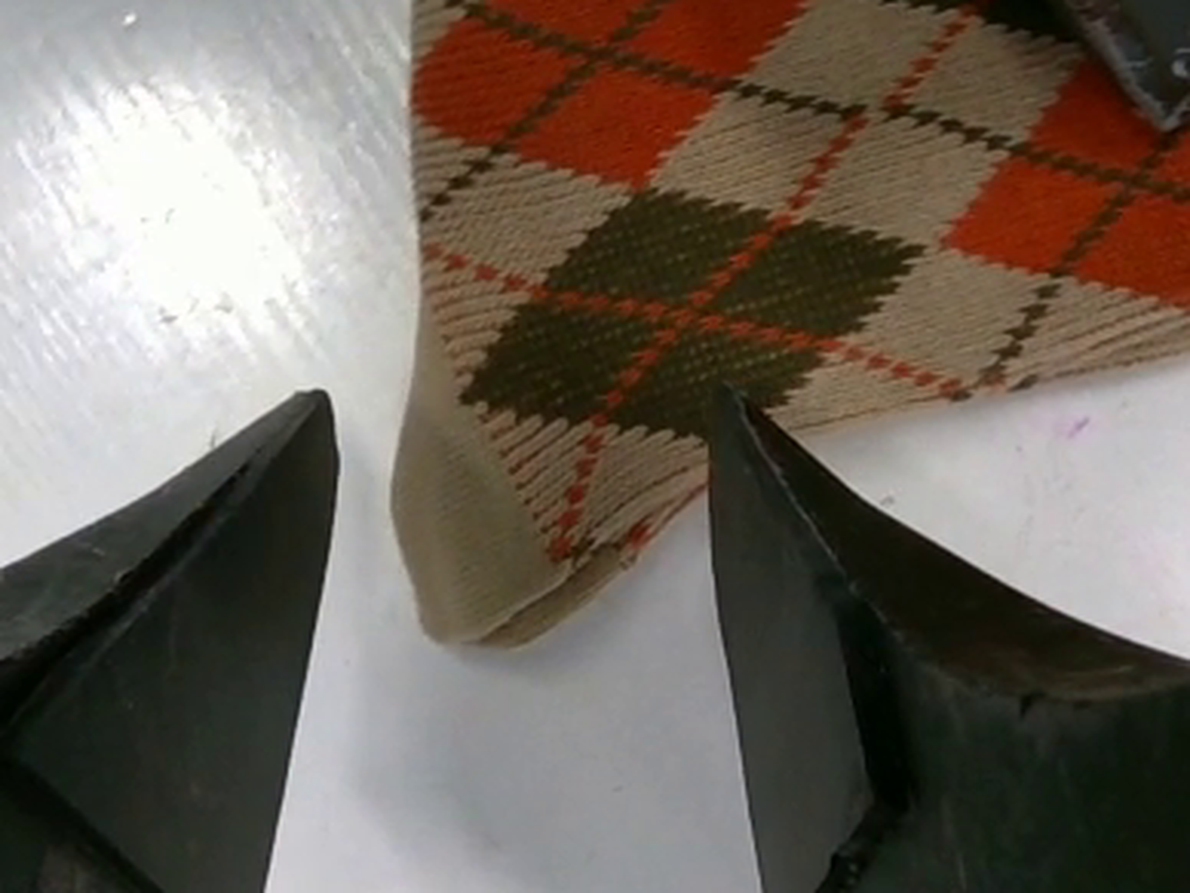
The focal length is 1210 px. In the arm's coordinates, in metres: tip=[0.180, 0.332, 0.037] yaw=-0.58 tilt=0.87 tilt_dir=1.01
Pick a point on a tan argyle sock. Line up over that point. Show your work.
Tan argyle sock: pixel (762, 133)
Spot straight below the gripper: (525, 404)
Error right in the picture ≈ 0.033 m
Error up in the picture ≈ 0.037 m
Picture right, in the arm's axes = (cos(yaw), sin(yaw)) = (cos(-0.58), sin(-0.58)) = (0.836, -0.548)
Picture up, in the arm's axes = (-sin(yaw), cos(yaw)) = (0.548, 0.836)
Move = error right × picture right + error up × picture up = 0.033 × (0.836, -0.548) + 0.037 × (0.548, 0.836) = (0.048, 0.013) m
New position = tip + move = (0.180, 0.332) + (0.048, 0.013) = (0.228, 0.345) m
Distance to move = √(0.048² + 0.013²) = 0.050 m
Lined up before moving (within 0.02 m)? 0.050 ≥ 0.02, so no
